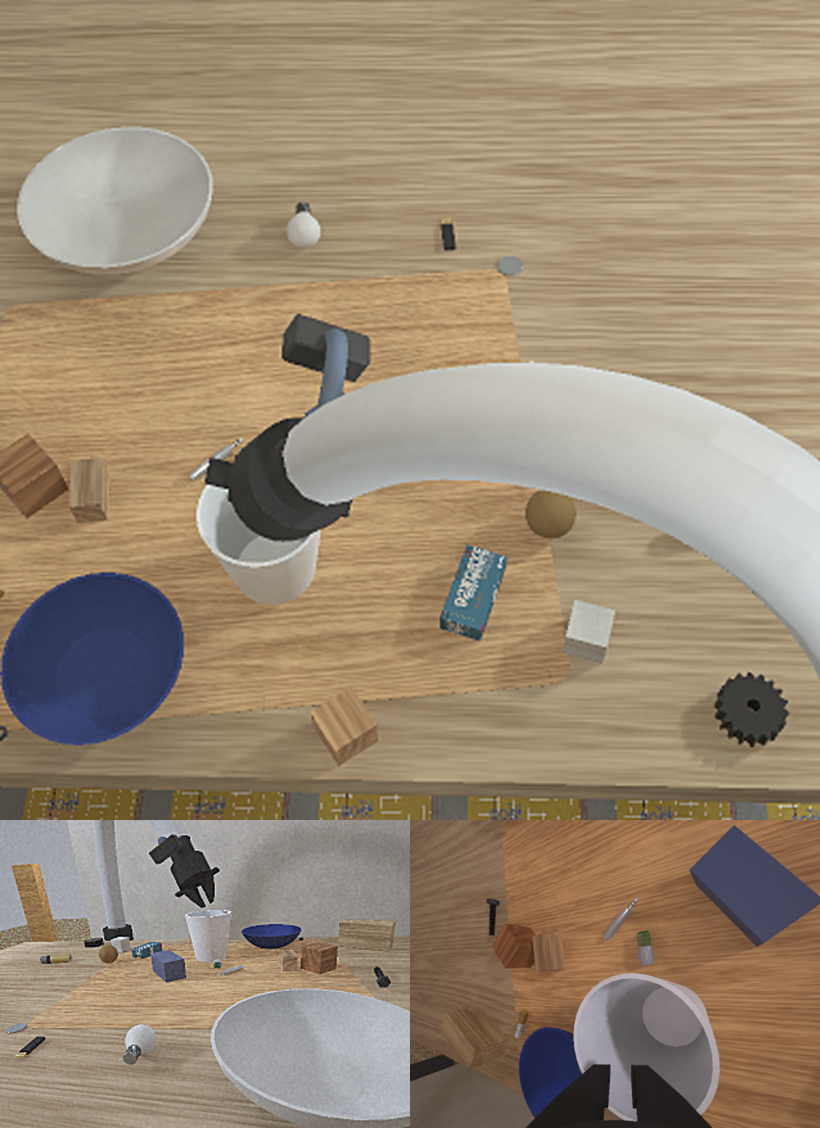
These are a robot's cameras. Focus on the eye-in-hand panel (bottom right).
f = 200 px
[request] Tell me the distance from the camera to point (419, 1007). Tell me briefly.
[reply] Point (419, 1007) appears at a camera distance of 50.6 cm.
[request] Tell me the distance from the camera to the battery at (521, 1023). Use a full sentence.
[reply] The battery at (521, 1023) appears at a camera distance of 30.1 cm.
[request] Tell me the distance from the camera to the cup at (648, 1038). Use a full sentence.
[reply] The cup at (648, 1038) appears at a camera distance of 20.2 cm.
